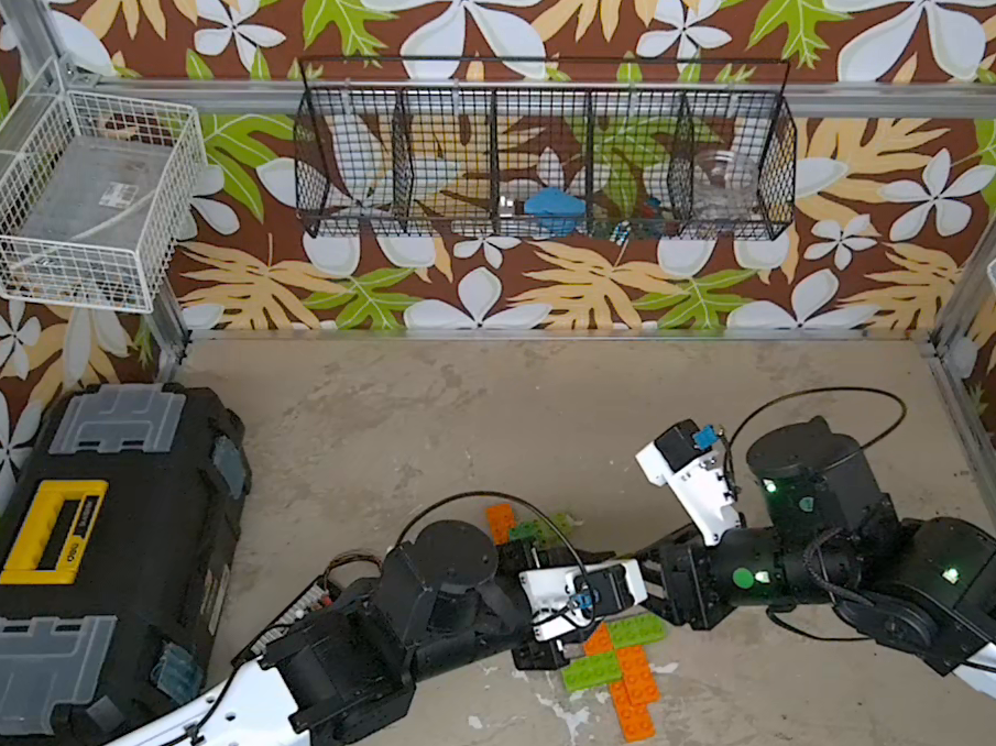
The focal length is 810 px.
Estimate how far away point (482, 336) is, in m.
1.272
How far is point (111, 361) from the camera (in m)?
1.103
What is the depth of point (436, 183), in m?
1.016
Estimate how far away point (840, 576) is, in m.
0.512
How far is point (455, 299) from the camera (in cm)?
123.1
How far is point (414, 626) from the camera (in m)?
0.523
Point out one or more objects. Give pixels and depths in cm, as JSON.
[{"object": "black wire basket", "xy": [659, 149], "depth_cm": 98.8}, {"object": "white wire basket", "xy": [78, 200], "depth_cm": 86.7}, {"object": "black yellow toolbox", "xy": [92, 620], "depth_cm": 75.1}]
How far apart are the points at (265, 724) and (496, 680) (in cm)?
44.7
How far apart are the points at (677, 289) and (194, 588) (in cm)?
77.8
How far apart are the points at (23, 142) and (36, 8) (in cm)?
15.6
